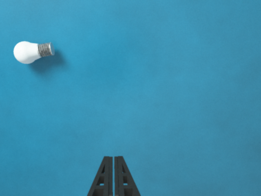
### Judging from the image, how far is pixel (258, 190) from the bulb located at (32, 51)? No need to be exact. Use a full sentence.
A straight line from pixel (258, 190) to the bulb located at (32, 51) would be 31 cm long.

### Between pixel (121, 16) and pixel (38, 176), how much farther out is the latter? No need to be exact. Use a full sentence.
Depth-wise, pixel (38, 176) exceeds pixel (121, 16) by 5 cm.

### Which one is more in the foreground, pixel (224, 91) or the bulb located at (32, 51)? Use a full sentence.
Between pixel (224, 91) and the bulb located at (32, 51), the one more in the foreground is the bulb located at (32, 51).

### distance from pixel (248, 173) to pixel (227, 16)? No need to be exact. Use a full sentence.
Pixel (248, 173) and pixel (227, 16) sit about 19 cm from each other.

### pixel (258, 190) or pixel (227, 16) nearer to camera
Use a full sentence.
Weighing pixel (258, 190) against pixel (227, 16) for camera distance, the nearer is pixel (227, 16).

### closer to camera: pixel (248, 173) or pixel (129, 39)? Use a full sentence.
Of pixel (248, 173) and pixel (129, 39), the one in front from the camera's view is pixel (129, 39).

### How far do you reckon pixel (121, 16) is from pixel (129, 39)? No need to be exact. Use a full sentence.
From pixel (121, 16) to pixel (129, 39) it is 2 cm.

